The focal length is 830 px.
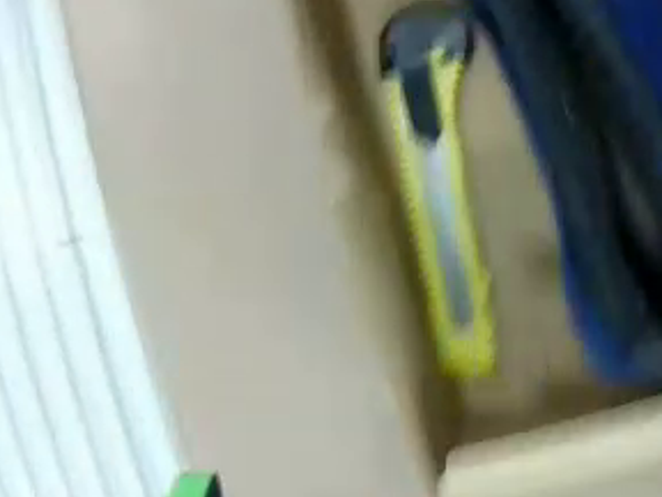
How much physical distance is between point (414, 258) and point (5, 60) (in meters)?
0.347

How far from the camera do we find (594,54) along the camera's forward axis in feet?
0.691

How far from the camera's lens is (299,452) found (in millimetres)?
352

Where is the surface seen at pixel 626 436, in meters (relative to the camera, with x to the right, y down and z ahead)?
(0.086, 0.056, 0.231)

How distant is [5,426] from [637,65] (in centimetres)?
49.4

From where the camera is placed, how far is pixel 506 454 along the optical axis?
0.793ft

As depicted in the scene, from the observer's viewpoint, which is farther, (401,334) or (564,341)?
(564,341)

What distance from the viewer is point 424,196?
0.325 metres

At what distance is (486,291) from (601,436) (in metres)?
0.099

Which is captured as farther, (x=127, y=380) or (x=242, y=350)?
(x=127, y=380)

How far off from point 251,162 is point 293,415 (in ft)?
0.354

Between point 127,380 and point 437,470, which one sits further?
point 127,380

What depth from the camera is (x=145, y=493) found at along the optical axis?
52.2 centimetres

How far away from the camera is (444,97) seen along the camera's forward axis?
0.315 meters

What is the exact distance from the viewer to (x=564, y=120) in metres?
0.221

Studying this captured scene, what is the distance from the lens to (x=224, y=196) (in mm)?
350

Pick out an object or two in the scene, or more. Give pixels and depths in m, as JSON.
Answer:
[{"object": "yellow utility knife", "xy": [444, 219], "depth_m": 0.323}, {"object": "pouch", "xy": [610, 95], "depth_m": 0.210}]

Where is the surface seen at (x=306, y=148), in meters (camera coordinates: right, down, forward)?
(-0.010, -0.041, 0.340)
